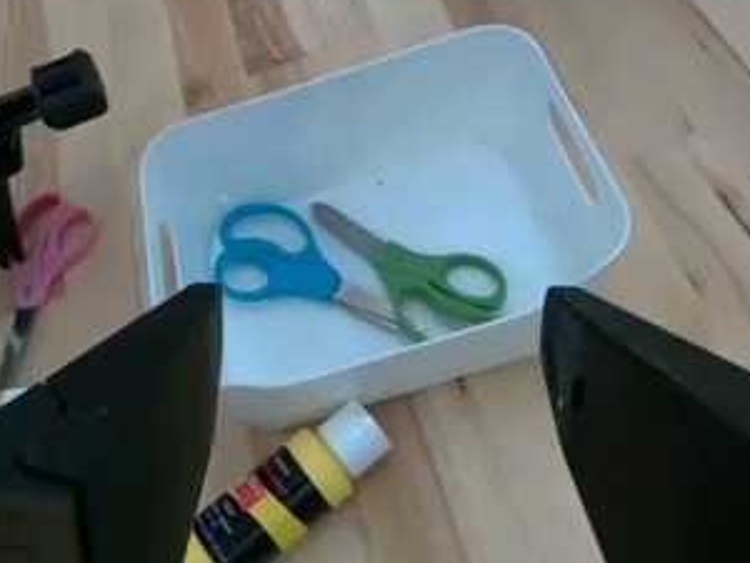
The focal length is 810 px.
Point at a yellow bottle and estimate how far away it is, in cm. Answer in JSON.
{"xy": [261, 516], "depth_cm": 33.0}
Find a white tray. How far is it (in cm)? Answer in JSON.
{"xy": [411, 138], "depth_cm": 43.4}
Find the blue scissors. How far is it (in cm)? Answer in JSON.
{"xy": [298, 273], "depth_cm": 41.5}
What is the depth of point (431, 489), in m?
0.352
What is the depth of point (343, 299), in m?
0.403
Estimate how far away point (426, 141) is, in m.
0.438
